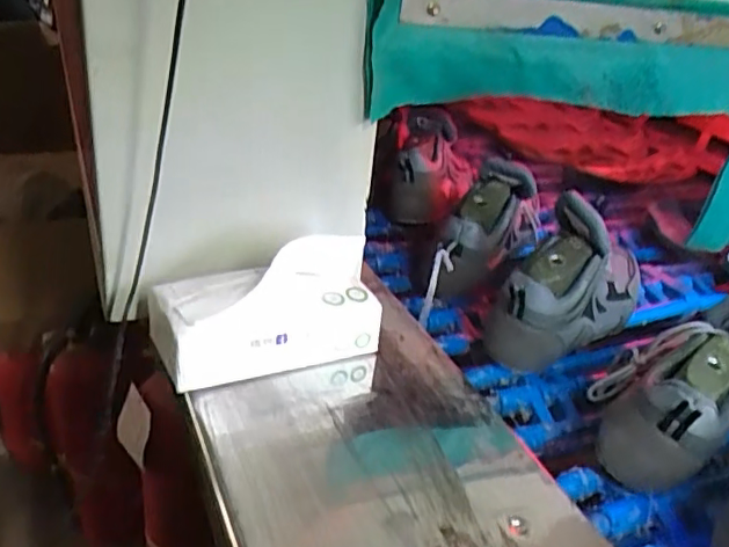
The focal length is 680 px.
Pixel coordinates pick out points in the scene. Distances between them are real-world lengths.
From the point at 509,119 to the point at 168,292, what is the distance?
887 mm

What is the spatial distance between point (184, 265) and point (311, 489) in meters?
0.311

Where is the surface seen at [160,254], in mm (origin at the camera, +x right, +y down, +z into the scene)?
(-205, -19, 683)

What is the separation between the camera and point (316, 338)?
56.9cm

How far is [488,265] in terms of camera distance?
766 millimetres

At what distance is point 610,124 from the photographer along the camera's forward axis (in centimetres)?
122.2

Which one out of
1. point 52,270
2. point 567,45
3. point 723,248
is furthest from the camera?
point 52,270

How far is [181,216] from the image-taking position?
656 millimetres

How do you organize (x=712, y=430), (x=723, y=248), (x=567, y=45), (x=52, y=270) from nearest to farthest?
(x=712, y=430) → (x=567, y=45) → (x=723, y=248) → (x=52, y=270)

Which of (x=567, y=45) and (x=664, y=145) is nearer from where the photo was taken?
(x=567, y=45)

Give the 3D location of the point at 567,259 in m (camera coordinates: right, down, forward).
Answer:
(0.192, -0.014, 0.640)

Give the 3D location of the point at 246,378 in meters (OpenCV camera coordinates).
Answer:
(-0.096, 0.085, 0.551)

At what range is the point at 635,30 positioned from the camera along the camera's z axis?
66.0 cm

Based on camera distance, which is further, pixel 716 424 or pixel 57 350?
pixel 57 350

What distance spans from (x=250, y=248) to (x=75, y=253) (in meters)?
0.553

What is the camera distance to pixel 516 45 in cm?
61.1

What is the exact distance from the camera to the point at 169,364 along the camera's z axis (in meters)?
0.530

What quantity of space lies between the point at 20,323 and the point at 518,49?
3.113 ft

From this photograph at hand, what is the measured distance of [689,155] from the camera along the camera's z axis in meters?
1.245

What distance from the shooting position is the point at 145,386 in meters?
1.069

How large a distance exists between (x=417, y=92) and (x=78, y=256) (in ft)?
2.369

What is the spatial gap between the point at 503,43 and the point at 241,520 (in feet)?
1.480

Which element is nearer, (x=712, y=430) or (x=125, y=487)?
(x=712, y=430)
